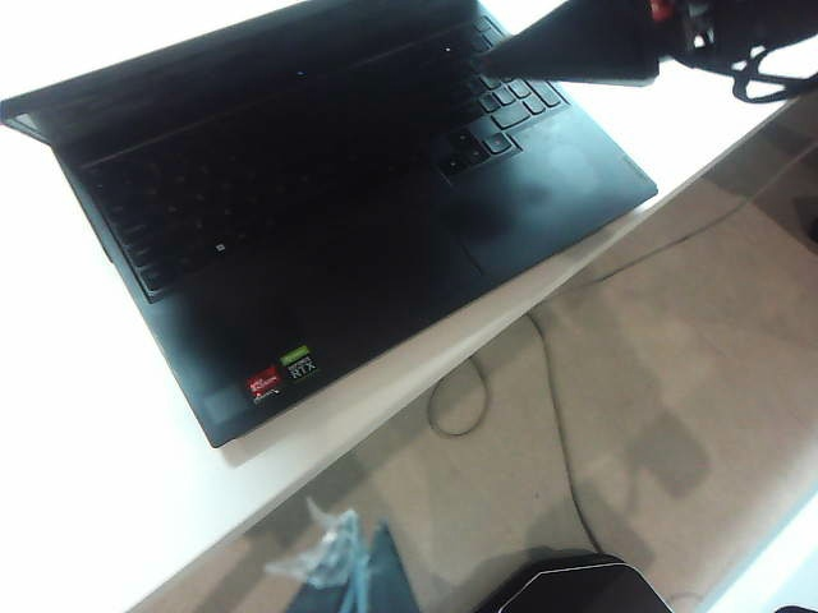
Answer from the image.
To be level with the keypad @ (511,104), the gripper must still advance 16.3 in.
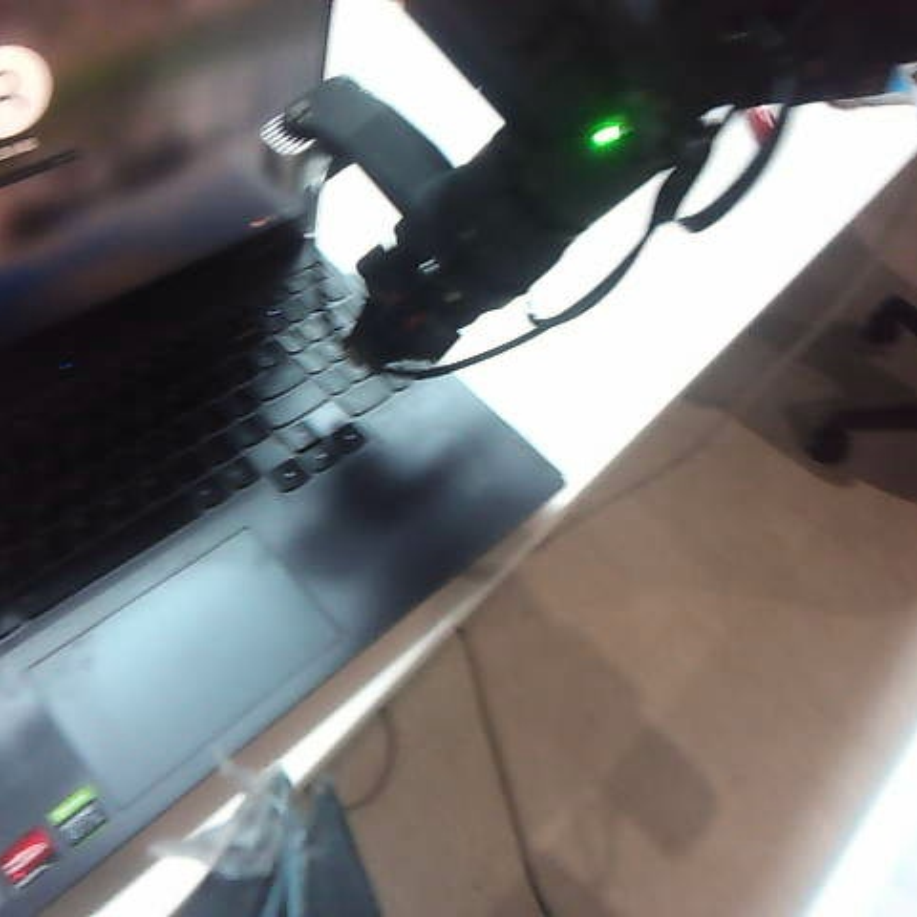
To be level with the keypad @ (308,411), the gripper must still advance 14.7 in.
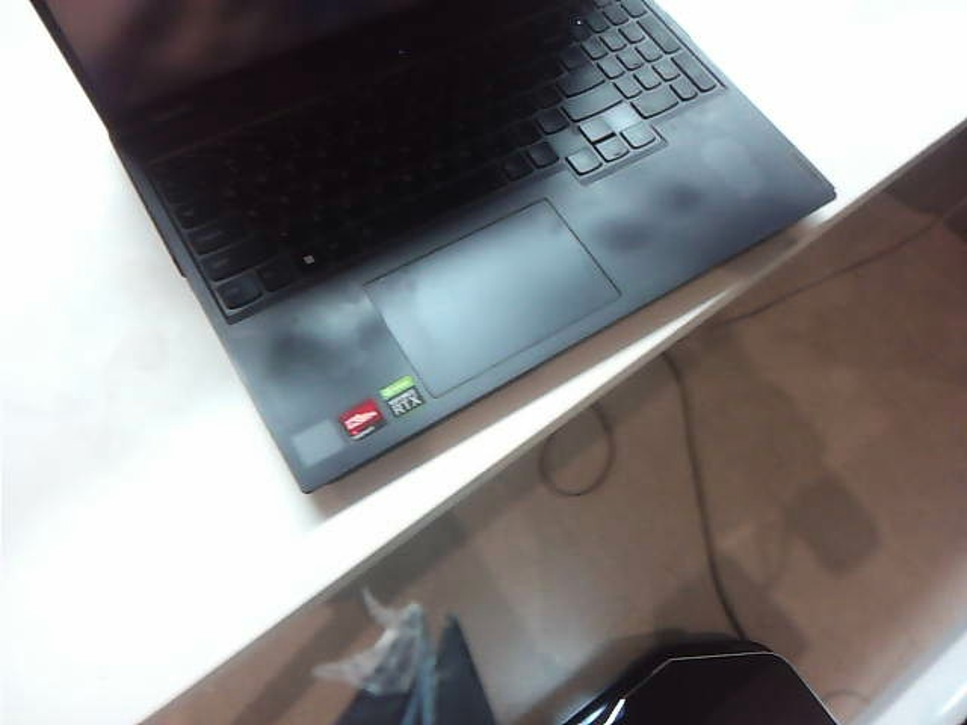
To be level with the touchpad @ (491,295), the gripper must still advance 11.0 in.
